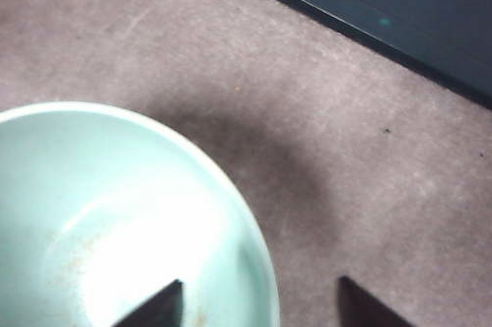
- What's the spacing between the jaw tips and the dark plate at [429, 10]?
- About 12.2 cm from the dark plate at [429, 10].
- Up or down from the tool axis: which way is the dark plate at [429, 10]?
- Shift up.
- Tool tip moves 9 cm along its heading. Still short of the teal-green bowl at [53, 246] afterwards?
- no
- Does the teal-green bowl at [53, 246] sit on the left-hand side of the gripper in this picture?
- yes
